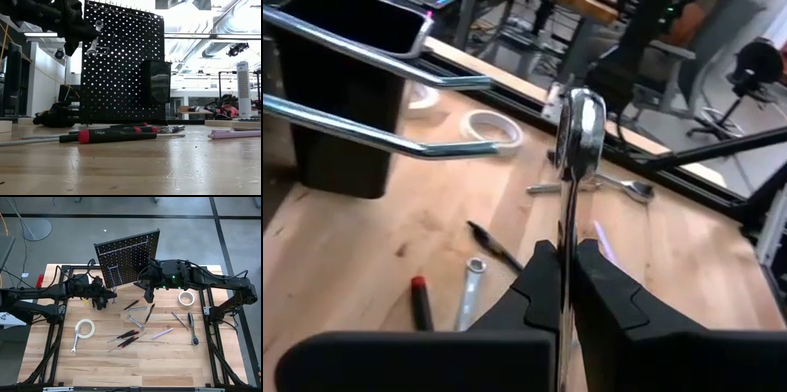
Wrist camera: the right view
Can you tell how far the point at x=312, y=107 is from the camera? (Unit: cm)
Somewhere near 23.6 cm.
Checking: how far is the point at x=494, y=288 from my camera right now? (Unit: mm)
It's 368 mm away.
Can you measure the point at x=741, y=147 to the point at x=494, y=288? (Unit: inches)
Just about 20.1 in.
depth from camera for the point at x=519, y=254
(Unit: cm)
41.6 cm, roughly.
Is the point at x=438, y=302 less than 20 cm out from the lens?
no
